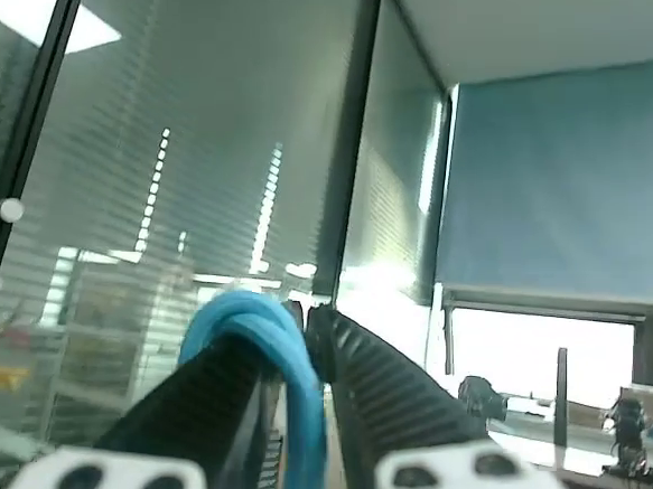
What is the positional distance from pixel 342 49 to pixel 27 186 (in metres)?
0.810

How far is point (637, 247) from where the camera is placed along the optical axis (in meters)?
1.662

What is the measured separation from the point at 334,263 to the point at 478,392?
48.9 centimetres

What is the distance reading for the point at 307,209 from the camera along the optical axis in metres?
1.228

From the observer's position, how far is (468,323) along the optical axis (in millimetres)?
2166

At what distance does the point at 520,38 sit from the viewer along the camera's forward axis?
1534 mm

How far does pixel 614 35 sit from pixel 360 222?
3.018 ft

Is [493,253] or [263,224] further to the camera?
[493,253]

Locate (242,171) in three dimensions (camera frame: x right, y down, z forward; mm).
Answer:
(-170, -148, 1025)

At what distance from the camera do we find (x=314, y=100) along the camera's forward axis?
117.8cm

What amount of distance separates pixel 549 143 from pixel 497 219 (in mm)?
326

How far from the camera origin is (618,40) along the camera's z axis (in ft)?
4.824

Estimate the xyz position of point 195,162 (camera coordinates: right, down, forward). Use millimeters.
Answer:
(-238, -149, 920)

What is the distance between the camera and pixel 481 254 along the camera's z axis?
195.9cm

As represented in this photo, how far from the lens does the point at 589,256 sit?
1.744 metres

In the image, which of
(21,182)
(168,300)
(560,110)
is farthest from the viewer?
(560,110)

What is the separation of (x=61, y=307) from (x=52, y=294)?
25 mm

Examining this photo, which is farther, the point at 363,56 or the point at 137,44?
the point at 363,56

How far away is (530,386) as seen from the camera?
201.4 centimetres

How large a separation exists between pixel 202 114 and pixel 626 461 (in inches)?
44.82

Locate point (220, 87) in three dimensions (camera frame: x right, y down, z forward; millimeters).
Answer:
(-198, -292, 940)

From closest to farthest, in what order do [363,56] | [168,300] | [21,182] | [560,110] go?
[21,182] → [168,300] → [363,56] → [560,110]
